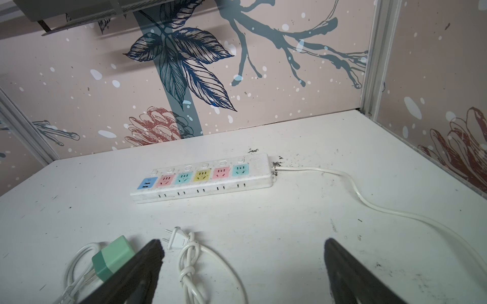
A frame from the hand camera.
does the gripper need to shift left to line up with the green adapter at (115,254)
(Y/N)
Y.
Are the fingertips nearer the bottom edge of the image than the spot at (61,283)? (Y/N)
N.
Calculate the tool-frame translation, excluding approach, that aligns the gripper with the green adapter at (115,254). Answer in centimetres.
Left by 18.7 cm; down by 15.8 cm.
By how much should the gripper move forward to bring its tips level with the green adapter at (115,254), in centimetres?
About 10.0 cm.
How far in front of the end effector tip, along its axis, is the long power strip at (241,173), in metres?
About 0.227 m.
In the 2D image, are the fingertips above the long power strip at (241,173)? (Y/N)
N.
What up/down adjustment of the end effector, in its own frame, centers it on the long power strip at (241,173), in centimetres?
Down by 10.9 cm.
